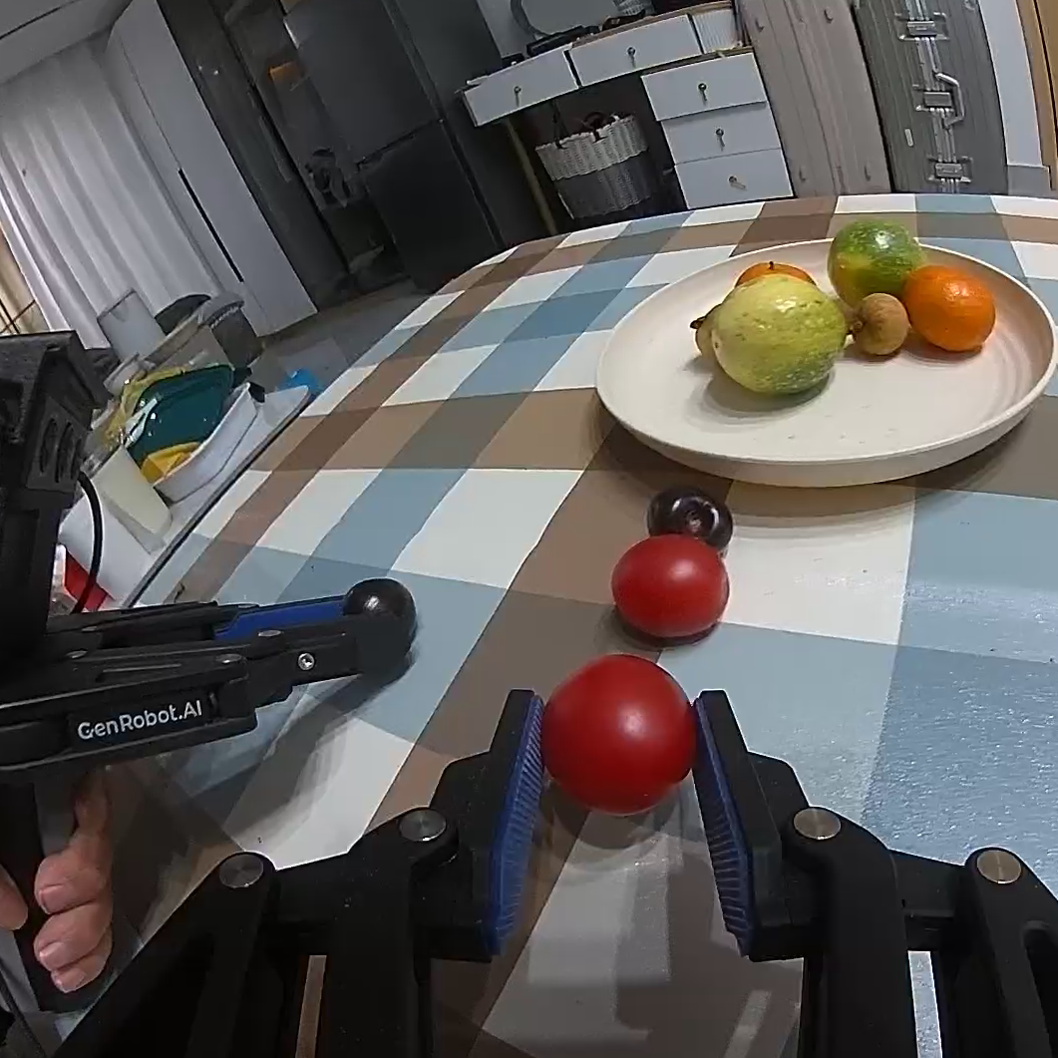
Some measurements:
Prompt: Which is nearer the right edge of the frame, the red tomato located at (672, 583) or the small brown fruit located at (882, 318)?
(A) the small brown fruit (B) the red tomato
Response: A

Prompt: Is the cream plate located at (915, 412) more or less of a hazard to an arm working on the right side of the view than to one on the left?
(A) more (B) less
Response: A

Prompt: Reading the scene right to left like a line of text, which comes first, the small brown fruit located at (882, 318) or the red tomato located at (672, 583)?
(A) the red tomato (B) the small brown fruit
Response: B

